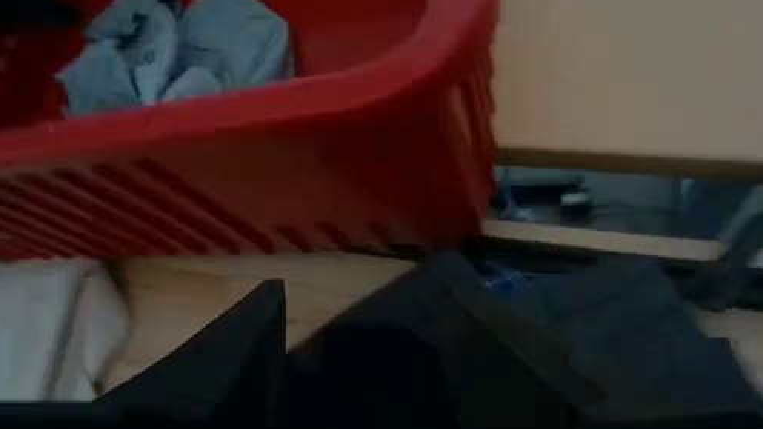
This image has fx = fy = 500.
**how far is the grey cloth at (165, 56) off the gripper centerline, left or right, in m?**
0.155 m left

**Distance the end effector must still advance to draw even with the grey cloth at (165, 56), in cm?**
roughly 40.5 cm

